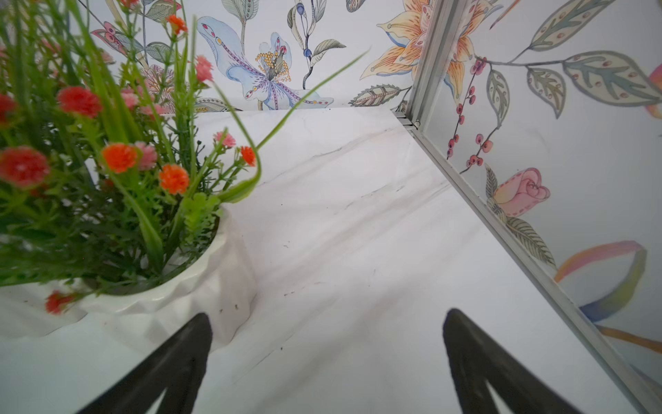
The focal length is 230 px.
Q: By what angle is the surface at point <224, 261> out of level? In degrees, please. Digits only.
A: 84
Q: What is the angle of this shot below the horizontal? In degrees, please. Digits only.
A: 45
